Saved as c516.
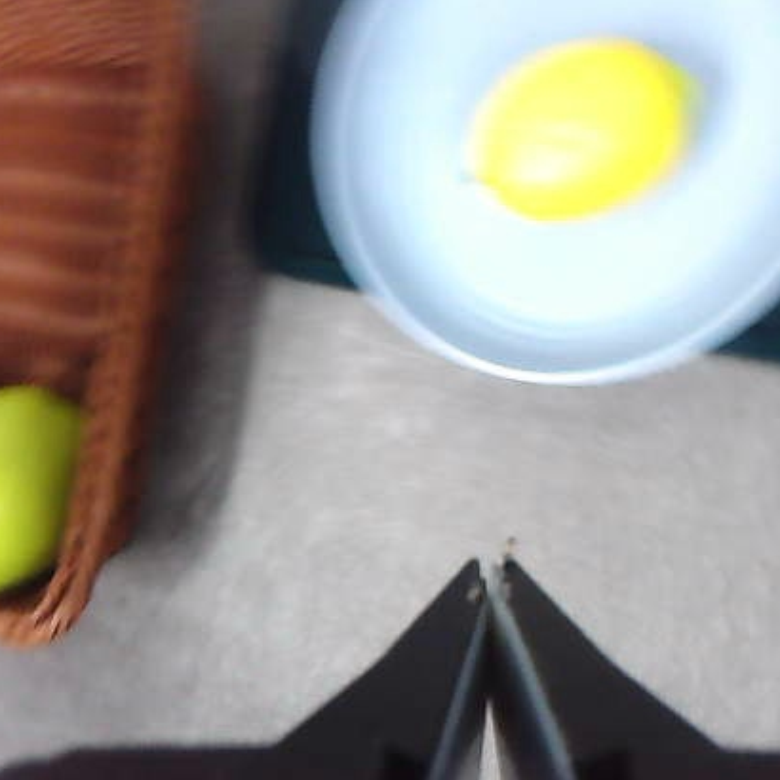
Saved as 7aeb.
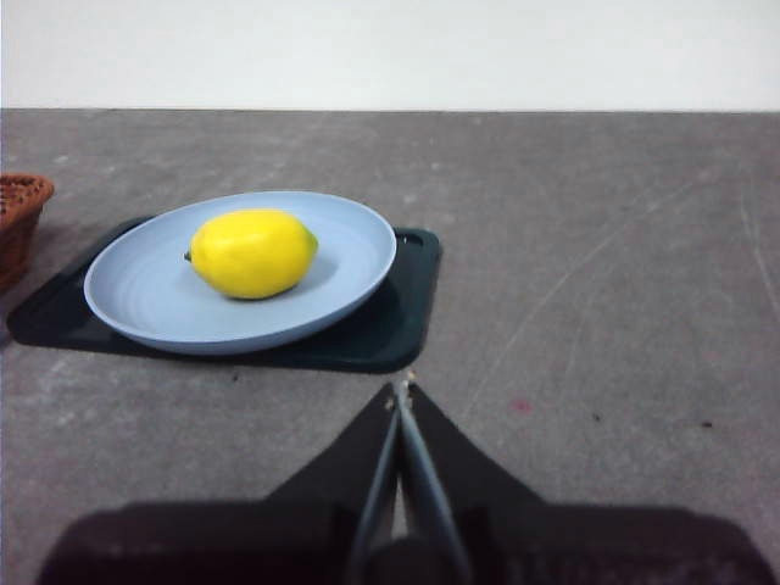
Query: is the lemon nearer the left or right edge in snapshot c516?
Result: right
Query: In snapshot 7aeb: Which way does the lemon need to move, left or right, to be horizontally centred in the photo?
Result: right
